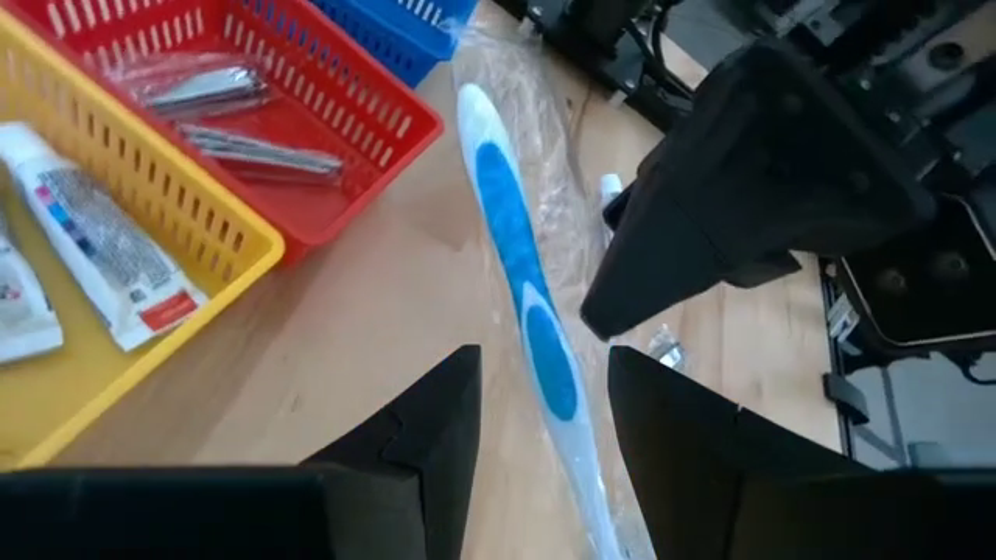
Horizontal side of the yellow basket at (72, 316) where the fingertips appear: right
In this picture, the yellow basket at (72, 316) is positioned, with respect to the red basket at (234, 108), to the left.
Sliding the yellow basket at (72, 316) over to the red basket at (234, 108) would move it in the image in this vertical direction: up.
